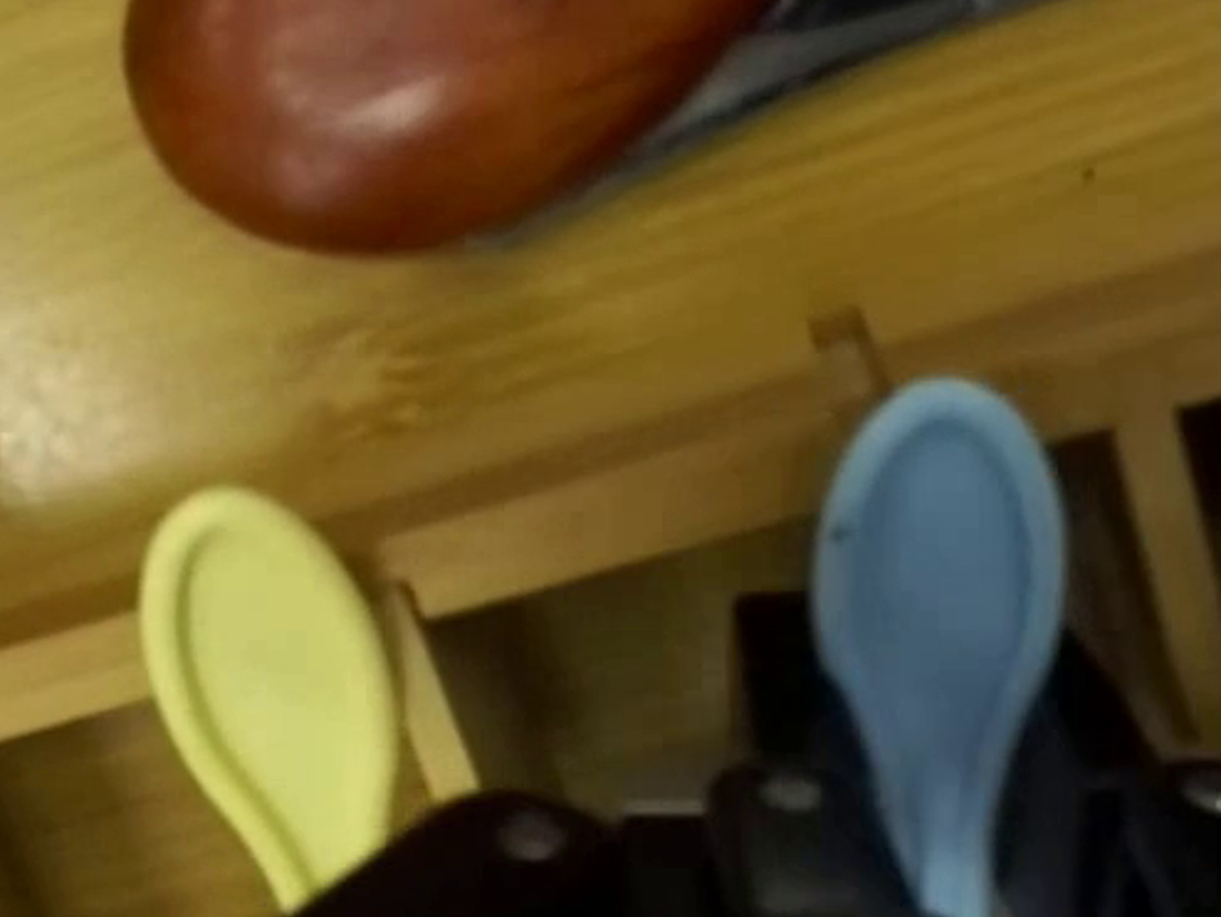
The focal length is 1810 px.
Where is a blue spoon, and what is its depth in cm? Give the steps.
Pixel: (940, 545)
Edges: (818, 646), (1041, 690)
Size in the image = √((1041 − 818)² + (690 − 646)²) = 227 px
Physical size ≈ 1.7 cm
Depth = focal length × physical size / size in the image = 1810 × 1.7 / 227 = 13.6 cm
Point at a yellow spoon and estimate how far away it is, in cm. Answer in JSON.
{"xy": [270, 668], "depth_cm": 14.5}
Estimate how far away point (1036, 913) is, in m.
0.15
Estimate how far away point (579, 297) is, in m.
0.17
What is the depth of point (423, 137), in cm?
15.1
